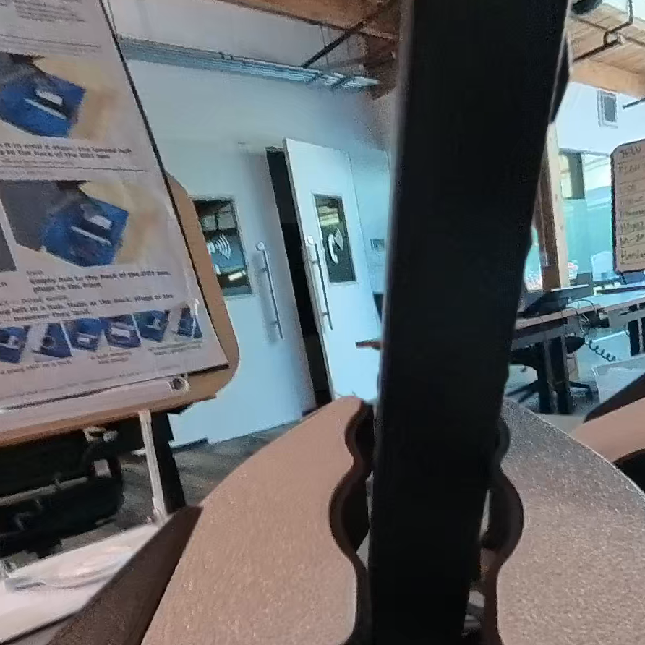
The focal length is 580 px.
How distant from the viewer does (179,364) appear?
59.0 centimetres

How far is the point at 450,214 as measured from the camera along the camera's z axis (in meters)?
0.085

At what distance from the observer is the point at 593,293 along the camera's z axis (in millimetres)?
3907

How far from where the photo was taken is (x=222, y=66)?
5.300 meters

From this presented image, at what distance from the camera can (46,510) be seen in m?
1.647

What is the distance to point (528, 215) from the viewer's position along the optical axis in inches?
3.34
